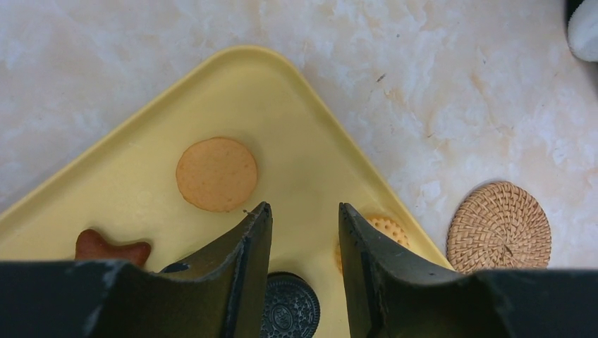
**Any idea how wide the plain round tan cookie located at <216, 167> is? Measure in centimeters. Digits only.**
4.4

